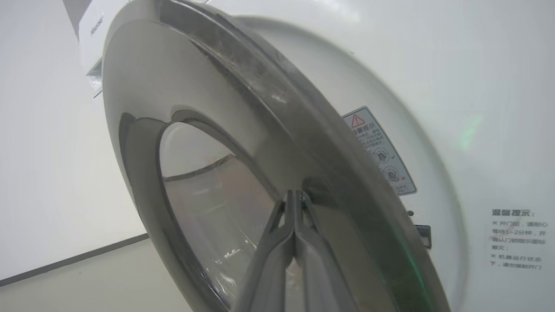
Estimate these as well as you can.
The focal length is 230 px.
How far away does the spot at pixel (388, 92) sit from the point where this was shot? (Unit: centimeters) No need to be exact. Roughly 15 centimeters from the viewpoint.
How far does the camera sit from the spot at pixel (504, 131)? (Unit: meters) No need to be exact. Roughly 0.12 meters from the viewpoint.
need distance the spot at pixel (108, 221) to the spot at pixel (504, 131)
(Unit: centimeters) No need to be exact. It comes to 183 centimeters.
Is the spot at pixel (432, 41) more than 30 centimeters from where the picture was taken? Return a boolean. False
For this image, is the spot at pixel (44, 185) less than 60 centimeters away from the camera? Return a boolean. False
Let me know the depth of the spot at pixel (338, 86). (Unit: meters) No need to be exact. About 0.18 meters from the camera.
